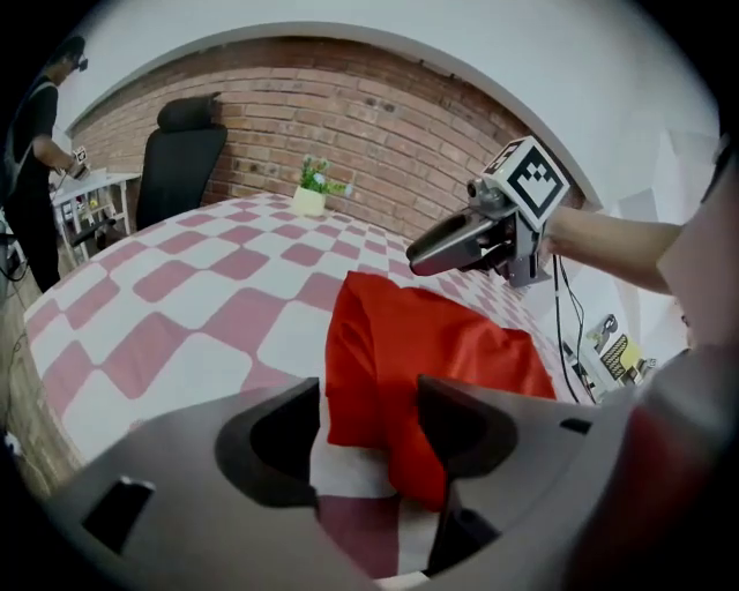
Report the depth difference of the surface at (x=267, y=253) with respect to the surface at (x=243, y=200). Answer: -0.175 m
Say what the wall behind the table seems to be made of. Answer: Reddish-brown brick
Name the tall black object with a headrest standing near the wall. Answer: An office chair
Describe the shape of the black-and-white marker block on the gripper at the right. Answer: It is shaped like a cube with flat, square faces.
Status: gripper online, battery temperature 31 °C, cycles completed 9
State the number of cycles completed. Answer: The number of cycles completed is 9.
